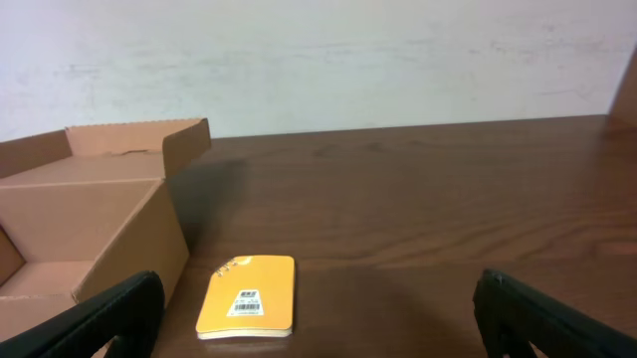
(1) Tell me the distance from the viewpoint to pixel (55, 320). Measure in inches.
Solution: Approximately 2.6 in.
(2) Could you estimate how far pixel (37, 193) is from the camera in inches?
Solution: Approximately 12.0 in.
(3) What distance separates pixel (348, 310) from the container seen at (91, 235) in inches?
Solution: Approximately 10.8 in.
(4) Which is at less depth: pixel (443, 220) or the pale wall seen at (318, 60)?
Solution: Pixel (443, 220).
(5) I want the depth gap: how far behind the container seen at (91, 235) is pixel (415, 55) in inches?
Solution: Approximately 8.4 in.
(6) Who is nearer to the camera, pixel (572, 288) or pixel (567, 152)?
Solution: Pixel (572, 288).
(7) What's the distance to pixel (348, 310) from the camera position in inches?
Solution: Approximately 11.1 in.
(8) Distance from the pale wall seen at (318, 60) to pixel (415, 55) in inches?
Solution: Approximately 6.5 in.
